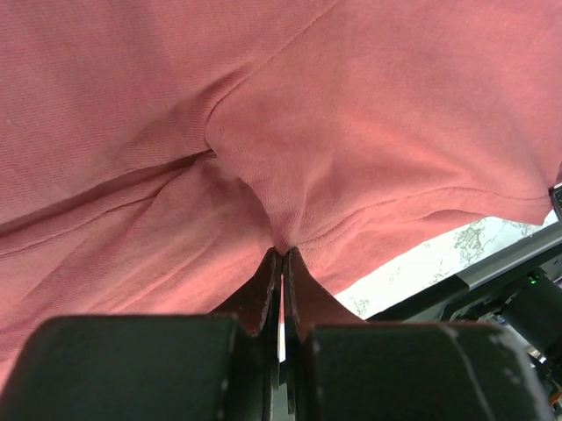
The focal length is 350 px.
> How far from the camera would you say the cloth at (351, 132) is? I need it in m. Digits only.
0.142
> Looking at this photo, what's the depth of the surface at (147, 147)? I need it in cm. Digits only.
11.1
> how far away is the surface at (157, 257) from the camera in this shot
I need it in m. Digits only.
0.137
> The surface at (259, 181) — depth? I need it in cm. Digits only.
12.7
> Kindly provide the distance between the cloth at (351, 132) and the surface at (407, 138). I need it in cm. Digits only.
3.0
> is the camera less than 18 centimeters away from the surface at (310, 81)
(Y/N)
Y
